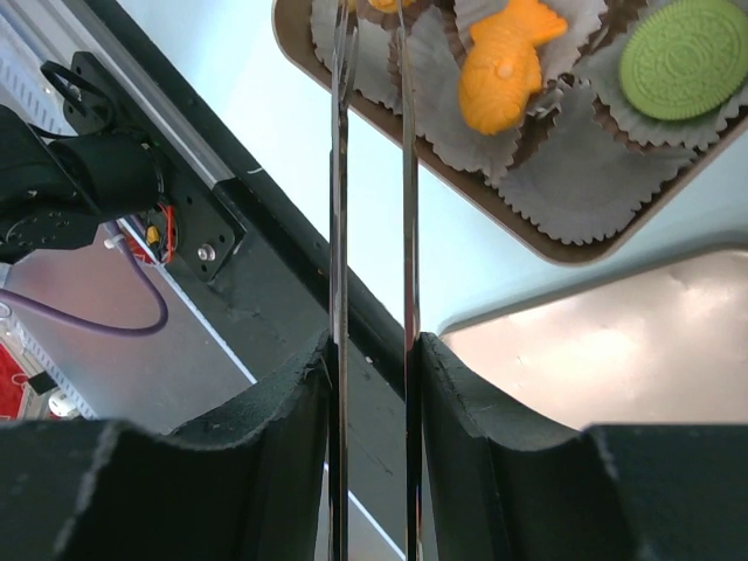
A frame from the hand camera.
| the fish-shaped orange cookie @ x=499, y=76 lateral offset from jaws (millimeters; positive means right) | 53 |
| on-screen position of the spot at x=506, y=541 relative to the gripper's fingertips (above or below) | below |
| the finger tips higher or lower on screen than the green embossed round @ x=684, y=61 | lower |
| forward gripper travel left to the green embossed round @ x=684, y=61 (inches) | 3.7 |
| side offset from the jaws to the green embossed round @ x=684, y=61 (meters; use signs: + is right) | 0.119 |
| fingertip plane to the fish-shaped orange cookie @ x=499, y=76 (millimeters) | 111 |
